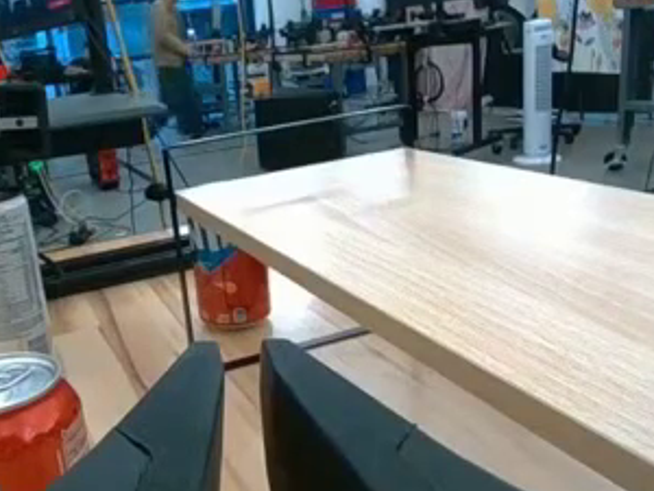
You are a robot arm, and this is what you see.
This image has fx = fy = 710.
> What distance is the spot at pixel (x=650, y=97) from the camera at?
Estimated at 4.008 m.
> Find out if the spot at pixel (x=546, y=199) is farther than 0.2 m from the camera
yes
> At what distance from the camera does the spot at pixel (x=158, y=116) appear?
1.159 m or so.
